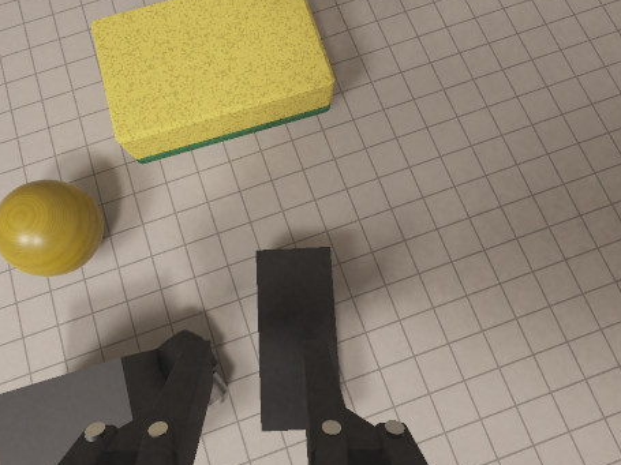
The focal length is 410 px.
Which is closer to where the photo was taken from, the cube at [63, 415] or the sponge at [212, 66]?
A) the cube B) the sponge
A
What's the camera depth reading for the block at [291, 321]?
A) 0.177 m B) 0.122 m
A
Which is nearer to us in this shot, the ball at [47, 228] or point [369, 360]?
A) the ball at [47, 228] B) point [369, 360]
A
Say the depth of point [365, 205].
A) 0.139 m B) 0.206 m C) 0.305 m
B
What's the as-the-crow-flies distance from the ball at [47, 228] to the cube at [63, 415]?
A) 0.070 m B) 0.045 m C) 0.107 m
A
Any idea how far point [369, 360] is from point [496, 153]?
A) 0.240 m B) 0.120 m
B
